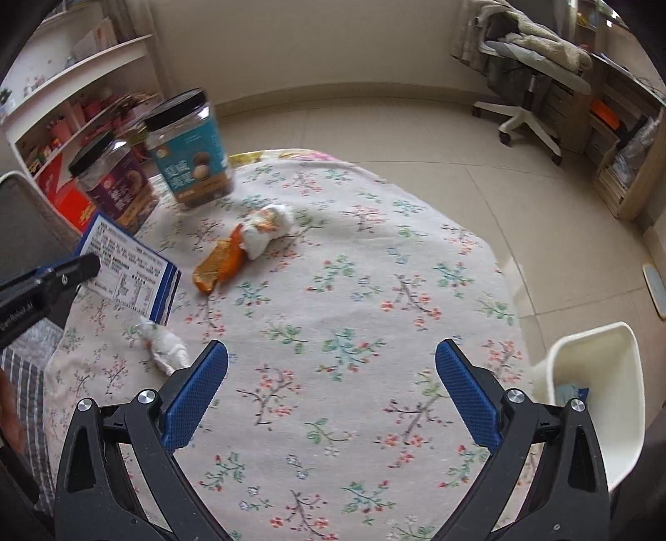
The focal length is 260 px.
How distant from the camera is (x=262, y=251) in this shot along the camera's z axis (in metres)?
0.276

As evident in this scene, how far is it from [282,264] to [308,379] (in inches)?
4.77

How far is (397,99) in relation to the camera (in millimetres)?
1170

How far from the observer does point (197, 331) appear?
0.746ft

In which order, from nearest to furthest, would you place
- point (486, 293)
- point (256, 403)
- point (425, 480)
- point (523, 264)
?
1. point (425, 480)
2. point (256, 403)
3. point (486, 293)
4. point (523, 264)

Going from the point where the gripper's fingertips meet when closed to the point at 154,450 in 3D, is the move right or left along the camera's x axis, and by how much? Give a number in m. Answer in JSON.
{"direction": "left", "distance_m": 0.047}

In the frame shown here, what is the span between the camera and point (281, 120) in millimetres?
1099

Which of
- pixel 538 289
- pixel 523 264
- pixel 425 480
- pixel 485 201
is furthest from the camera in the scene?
pixel 485 201

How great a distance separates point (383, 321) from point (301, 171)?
0.249 metres

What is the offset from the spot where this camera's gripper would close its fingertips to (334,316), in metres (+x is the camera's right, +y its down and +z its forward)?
(0.000, 0.003, 0.097)

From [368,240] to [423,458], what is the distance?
216mm

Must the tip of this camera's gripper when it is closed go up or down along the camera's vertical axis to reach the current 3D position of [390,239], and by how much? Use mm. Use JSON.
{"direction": "up", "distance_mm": 71}

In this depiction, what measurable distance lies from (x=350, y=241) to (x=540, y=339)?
51.2 centimetres

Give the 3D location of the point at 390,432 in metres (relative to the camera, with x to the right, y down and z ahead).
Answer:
(0.044, 0.123, 0.166)

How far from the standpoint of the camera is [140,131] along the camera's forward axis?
881mm

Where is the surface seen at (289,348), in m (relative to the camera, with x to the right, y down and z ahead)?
(-0.037, 0.066, 0.212)

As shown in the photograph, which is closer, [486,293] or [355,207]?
[486,293]

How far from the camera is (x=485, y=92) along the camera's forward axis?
1081mm

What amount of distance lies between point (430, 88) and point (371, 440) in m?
1.619

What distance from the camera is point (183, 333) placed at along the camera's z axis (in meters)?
0.226

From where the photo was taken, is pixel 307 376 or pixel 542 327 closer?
pixel 307 376

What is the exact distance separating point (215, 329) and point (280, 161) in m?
0.268

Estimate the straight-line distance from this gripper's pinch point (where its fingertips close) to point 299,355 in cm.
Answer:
9.1

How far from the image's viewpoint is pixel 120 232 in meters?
0.149

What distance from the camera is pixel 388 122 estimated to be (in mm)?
994

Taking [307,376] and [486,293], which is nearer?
[307,376]

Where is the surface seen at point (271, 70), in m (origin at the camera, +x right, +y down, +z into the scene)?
(-0.342, -1.121, 1.071)
